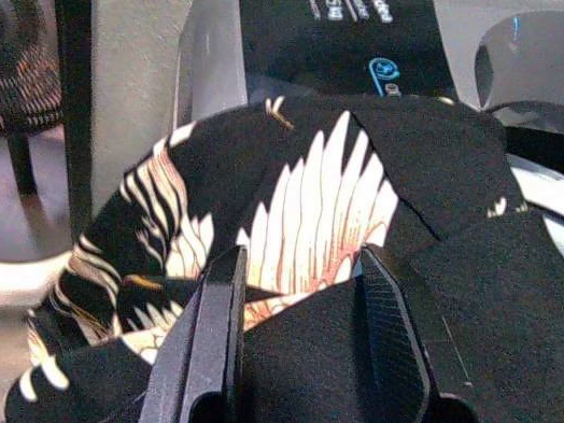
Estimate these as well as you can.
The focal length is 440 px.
1. Tell me how far it is between the spot at <134, 291> and the spot at <315, 6>. Give it in mm. Roughly is fine.
About 155mm apart.
2. How much farther away does the spot at <198, 17> sit than the spot at <134, 291>? Give it in mm. Roughly is fine.
Looks like 86mm.
3. Find the real distance, not the image one, between the spot at <29, 80> and the spot at <216, 347>. Give it in mm. Roughly is fine.
roughly 625mm
